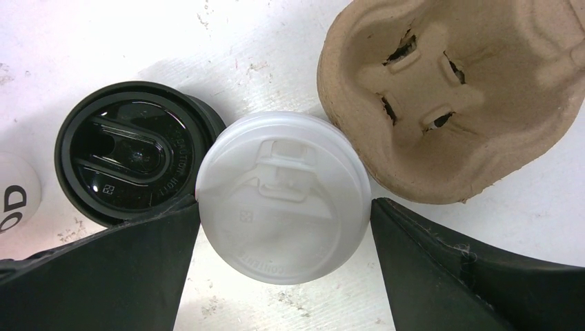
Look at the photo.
Find the displacement vector from the gripper fingertips to the brown pulp cup carrier, in cm, with components along the camera axes, x right, y down, z forward. -> (9.7, -6.9, 2.2)
position of the white lid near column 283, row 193 wrt camera, x right, y down, z forward, units cm? -> (-0.3, 1.2, 13.0)
